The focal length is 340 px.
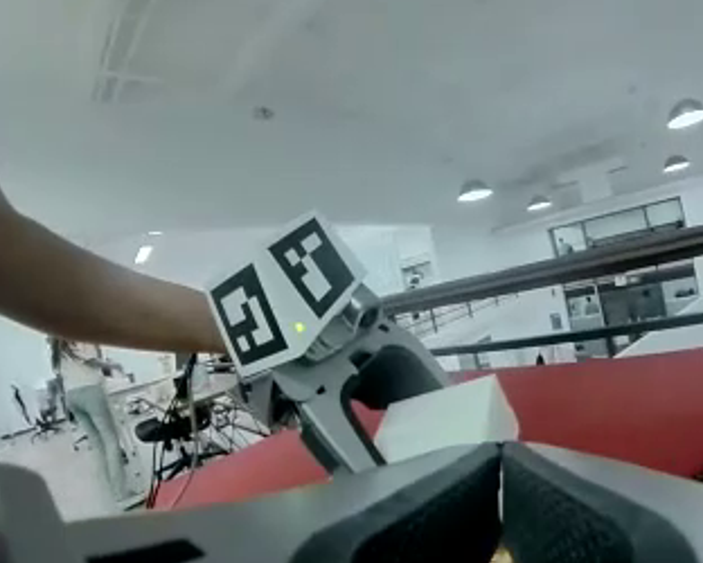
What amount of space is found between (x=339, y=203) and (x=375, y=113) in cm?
172.8

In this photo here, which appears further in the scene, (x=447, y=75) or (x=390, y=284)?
(x=390, y=284)

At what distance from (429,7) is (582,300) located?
7008 millimetres

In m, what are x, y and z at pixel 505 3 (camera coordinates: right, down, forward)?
(1.254, -2.818, 2.584)

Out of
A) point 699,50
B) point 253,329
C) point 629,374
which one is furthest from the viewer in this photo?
point 699,50

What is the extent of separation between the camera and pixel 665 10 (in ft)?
6.444

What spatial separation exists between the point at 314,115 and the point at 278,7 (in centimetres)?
156.6

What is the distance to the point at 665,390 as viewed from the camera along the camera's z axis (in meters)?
0.410

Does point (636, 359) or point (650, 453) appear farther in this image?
point (636, 359)

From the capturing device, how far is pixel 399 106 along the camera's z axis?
4.297 meters

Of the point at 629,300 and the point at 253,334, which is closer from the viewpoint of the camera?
the point at 253,334

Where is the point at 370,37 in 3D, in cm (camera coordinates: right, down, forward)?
(1.2, -251.3, 320.7)

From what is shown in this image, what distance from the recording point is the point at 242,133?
423.4 centimetres

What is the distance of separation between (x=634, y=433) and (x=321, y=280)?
49.2 centimetres

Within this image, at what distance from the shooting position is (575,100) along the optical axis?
3745 mm

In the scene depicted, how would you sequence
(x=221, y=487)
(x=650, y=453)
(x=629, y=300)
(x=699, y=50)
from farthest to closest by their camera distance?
(x=629, y=300) > (x=699, y=50) > (x=221, y=487) > (x=650, y=453)

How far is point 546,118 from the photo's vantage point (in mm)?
4239

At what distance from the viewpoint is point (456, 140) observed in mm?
5024

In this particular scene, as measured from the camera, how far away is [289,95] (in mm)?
4017

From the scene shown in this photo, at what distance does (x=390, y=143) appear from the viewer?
199.16 inches

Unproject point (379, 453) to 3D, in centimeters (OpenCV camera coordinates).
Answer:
(1.2, 11.2, 21.5)

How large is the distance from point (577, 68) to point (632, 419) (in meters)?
4.672

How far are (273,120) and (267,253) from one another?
453.5 cm
